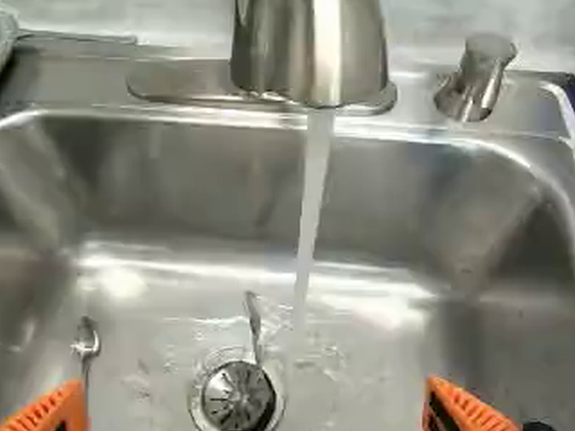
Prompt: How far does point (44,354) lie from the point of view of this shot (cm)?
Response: About 46.2 centimeters from the camera.

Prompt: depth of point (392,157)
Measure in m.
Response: Looks like 0.438 meters.

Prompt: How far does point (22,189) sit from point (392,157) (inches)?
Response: They're about 14.9 inches apart.

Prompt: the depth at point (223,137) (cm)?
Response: The depth is 43.1 centimeters.

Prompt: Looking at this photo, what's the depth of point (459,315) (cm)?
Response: I'd say 49.6 centimeters.

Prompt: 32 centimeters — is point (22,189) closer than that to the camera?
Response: No.

